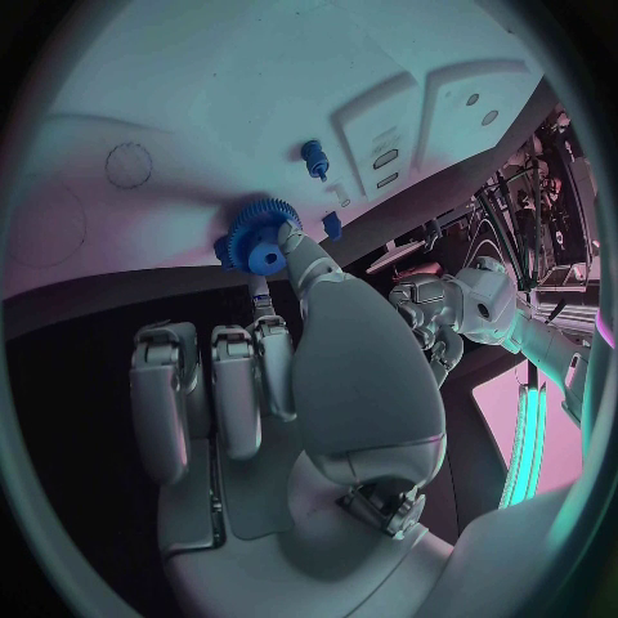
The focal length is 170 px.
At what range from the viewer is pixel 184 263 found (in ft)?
0.464

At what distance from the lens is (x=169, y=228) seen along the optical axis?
3.62 inches

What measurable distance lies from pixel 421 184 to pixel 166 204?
29.6 centimetres

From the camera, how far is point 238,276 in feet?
0.856

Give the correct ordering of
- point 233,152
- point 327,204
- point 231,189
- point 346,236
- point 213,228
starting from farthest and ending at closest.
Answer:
point 346,236 > point 327,204 > point 213,228 > point 231,189 > point 233,152

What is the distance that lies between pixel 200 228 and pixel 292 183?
7.5 cm

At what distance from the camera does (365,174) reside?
12.5 centimetres

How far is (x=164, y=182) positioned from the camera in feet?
0.203

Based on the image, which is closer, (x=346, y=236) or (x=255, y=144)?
(x=255, y=144)

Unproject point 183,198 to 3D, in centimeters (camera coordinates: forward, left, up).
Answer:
(7.9, 7.1, 5.2)

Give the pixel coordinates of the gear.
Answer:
(256, 240)

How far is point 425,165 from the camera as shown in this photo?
0.434ft

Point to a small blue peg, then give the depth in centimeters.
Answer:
[313, 157], 8.8 centimeters

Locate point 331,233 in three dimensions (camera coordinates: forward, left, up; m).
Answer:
(0.191, -0.031, 0.070)

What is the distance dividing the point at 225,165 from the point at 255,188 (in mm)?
30

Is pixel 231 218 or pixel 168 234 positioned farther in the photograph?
pixel 231 218

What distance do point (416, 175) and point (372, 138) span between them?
12.1cm

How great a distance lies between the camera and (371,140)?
88 millimetres

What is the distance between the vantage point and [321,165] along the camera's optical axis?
89mm
